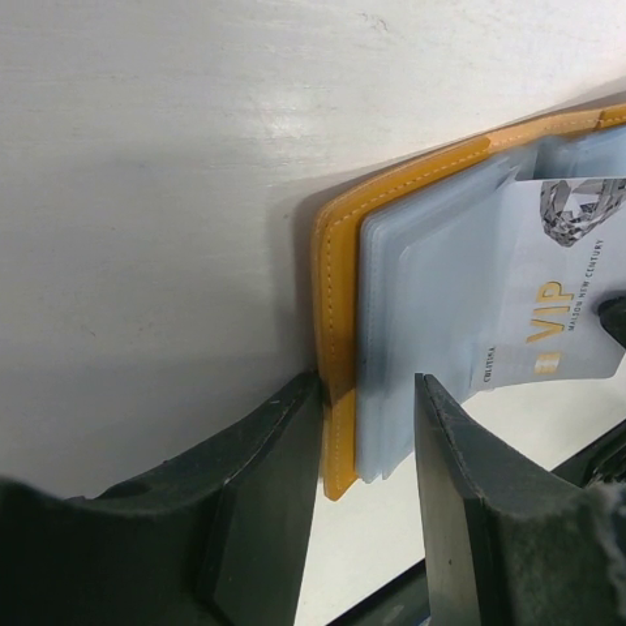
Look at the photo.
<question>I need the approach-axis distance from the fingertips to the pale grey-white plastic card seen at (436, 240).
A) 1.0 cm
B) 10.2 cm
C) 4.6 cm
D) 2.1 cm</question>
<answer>D</answer>
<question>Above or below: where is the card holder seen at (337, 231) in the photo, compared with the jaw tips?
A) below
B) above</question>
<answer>B</answer>
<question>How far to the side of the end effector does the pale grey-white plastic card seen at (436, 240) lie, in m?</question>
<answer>0.017 m to the right</answer>
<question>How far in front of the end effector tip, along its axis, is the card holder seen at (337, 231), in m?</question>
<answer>0.009 m</answer>
